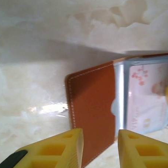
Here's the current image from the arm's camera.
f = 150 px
What is the depth gap between the gripper fingertips and the brown cover at <91, 108>, along the approach direction only?

Approx. 66 mm.

In this wrist-cam shot, is the brown cover at <91, 108> right of the fingers? Yes or no?

No.

